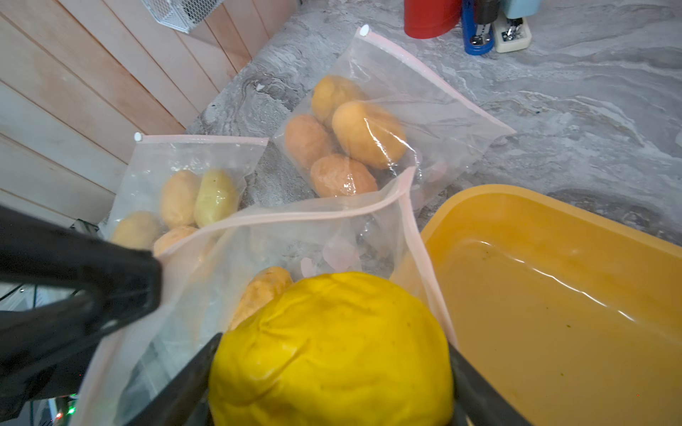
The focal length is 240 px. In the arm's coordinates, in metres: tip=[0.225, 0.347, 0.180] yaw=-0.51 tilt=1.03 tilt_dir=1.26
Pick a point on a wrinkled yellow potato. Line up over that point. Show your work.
Wrinkled yellow potato: at (333, 323)
Where the gripper would land: (328, 346)
Error right in the picture ≈ 0.011 m
Error up in the picture ≈ 0.004 m
Picture right, in the arm's axes = (cos(yaw), sin(yaw)) = (cos(-0.51), sin(-0.51)) = (0.873, -0.488)
Picture up, in the arm's axes = (-sin(yaw), cos(yaw)) = (0.488, 0.873)
Move = error right × picture right + error up × picture up = 0.011 × (0.873, -0.488) + 0.004 × (0.488, 0.873) = (0.012, -0.002) m
Target = tip + move = (0.225, 0.347) + (0.012, -0.002) = (0.237, 0.345) m
Length of the move = √(0.012² + (-0.002)²) = 0.012 m
Lined up to begin with (within 0.02 m)? 0.012 < 0.02, so yes
